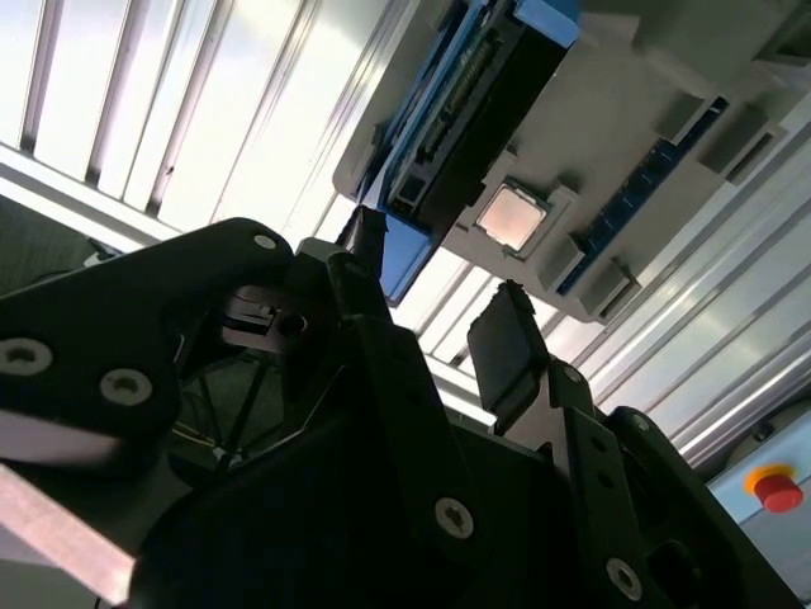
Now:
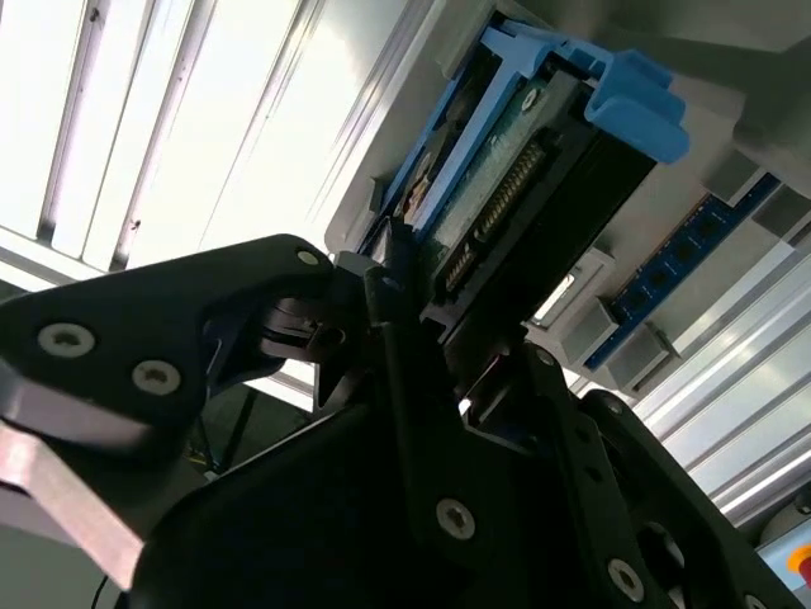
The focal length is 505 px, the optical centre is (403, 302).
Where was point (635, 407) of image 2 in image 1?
[607, 342]
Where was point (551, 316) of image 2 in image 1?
[528, 248]
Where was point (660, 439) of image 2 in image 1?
[631, 373]
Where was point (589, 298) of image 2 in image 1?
[561, 234]
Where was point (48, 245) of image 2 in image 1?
[94, 187]
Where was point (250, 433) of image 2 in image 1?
[255, 418]
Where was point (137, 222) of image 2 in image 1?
[171, 168]
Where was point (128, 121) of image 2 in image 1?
[167, 77]
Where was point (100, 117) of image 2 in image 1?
[144, 74]
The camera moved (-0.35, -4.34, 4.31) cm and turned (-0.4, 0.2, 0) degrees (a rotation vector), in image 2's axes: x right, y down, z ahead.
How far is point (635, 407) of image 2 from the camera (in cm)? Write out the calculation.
In image 1: (607, 342)
Lens distortion: small
Corrected for the turn = (607, 342) rotated by (0.4, -0.2, 0) degrees = (605, 338)
Parallax in y = 338 − 407 = -69 px
Pixels from centre = 338 − 302 = 36 px
Depth = (focal length × move down − pixels from centre × move ahead) ÷ parallax = (505 × (-4.34) − 36 × 4.31) ÷ (-69) = (-2191.7 − 155.16) ÷ (-69) = -2346.86 ÷ (-69) = 34.0 cm
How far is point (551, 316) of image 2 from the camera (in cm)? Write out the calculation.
In image 1: (528, 248)
Lens distortion: small
Corrected for the turn = (528, 248) rotated by (0.4, -0.2, 0) degrees = (526, 244)
Parallax in y = 244 − 316 = -72 px
Pixels from centre = 244 − 302 = -58 px
Depth = (focal length × move down − pixels from centre × move ahead) ÷ parallax = (505 × (-4.34) − (-58) × 4.31) ÷ (-72) = (-2191.7 − (-249.98)) ÷ (-72) = -1941.72 ÷ (-72) = 27.0 cm
